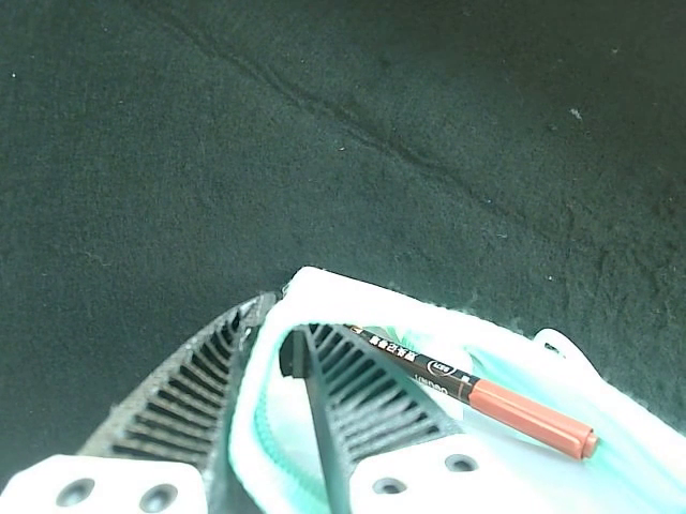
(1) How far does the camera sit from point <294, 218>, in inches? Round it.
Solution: Roughly 8 in from the viewpoint.
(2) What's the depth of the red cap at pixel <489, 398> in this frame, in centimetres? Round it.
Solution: 13 cm, roughly.
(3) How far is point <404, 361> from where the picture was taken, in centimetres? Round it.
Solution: Point <404, 361> sits about 14 cm away.
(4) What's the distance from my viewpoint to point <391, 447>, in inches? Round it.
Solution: Maybe 3 in.
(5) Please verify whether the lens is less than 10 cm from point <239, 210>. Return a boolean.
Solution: false
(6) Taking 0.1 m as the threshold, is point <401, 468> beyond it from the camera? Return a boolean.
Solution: false
